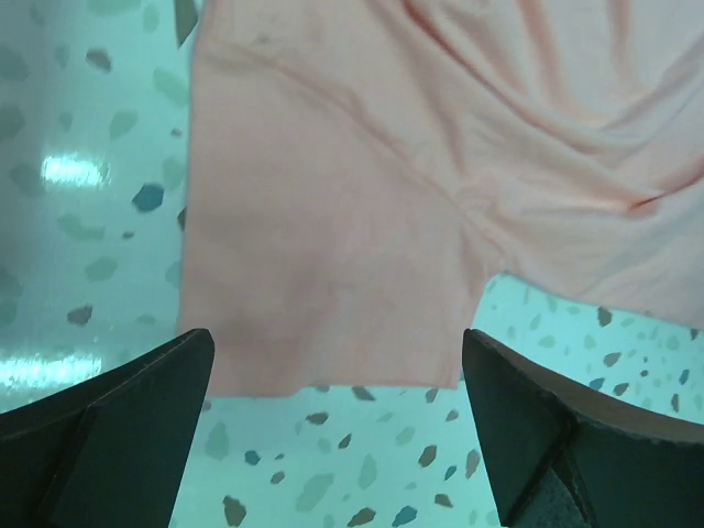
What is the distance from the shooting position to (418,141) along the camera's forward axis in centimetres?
26.5

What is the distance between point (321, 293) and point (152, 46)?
0.492 ft

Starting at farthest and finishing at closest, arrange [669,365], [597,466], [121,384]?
[669,365]
[121,384]
[597,466]

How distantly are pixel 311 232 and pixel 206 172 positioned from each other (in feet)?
0.209

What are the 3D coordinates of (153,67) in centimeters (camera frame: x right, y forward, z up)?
(-9.9, 20.4, 9.6)

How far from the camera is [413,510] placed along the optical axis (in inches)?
11.17

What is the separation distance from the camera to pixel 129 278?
0.679 ft

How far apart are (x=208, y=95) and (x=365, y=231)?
4.38 inches

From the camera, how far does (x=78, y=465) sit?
0.077m

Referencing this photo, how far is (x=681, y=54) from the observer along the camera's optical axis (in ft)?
1.187

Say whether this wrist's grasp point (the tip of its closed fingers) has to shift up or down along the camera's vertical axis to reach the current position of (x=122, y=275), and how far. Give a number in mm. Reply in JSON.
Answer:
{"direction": "up", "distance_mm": 21}

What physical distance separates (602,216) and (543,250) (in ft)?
0.220

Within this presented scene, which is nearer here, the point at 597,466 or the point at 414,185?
the point at 597,466

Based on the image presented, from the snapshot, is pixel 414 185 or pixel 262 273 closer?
pixel 262 273

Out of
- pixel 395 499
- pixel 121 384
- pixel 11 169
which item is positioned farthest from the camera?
pixel 395 499

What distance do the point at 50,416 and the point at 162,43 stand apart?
0.627 ft

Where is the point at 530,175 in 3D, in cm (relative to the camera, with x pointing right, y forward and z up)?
(12.2, 30.4, 6.6)

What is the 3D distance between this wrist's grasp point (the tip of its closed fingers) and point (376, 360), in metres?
0.123

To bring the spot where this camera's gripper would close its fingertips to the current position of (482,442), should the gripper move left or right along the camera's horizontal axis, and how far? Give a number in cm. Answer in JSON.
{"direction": "right", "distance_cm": 4.5}

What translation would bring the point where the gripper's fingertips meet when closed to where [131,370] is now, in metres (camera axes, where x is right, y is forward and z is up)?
(-0.047, -0.044, -0.001)

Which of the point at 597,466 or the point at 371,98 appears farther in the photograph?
the point at 371,98

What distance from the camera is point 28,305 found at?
0.627 feet

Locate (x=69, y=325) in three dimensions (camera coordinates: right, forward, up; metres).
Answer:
(-0.135, 0.198, -0.027)

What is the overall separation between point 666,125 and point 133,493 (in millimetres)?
444

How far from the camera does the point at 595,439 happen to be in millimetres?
67

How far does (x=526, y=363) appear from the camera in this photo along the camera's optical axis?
0.108 metres

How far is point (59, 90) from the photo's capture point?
0.624 feet
